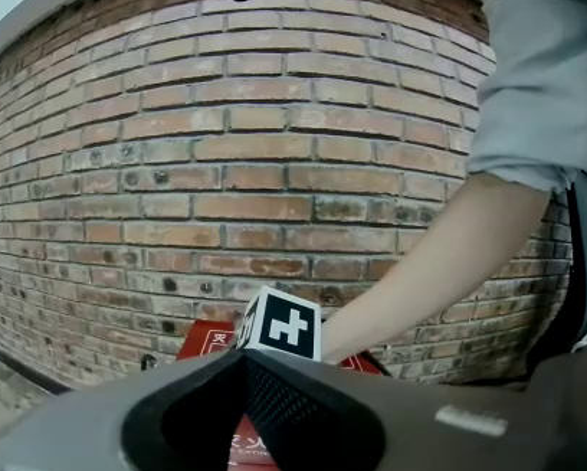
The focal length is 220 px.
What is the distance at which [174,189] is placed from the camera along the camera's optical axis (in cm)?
39.7

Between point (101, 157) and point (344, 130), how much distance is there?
1.767 feet

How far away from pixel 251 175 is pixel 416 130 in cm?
36.7

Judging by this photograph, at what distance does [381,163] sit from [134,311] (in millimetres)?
667

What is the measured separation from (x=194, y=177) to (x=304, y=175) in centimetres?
21.8

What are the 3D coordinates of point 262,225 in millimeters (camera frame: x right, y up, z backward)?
(-61, 20, -431)

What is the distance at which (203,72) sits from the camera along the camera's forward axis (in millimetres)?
368

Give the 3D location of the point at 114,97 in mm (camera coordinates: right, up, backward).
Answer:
(-388, 335, -344)

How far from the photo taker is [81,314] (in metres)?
0.409

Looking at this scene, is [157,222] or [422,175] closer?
[157,222]

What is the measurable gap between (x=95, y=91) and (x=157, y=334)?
644 millimetres

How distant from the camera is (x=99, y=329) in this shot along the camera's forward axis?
16.64 inches

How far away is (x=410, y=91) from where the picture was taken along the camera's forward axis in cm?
42.5

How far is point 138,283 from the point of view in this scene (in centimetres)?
41.6

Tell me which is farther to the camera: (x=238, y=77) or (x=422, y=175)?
(x=422, y=175)

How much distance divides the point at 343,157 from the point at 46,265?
0.842 meters

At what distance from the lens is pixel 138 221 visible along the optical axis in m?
0.398

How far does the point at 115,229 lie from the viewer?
1.280 ft

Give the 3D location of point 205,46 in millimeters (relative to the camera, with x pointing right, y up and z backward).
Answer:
(-162, 411, -358)

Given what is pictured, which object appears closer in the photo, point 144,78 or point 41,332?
point 144,78

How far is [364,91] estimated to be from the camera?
0.415 metres
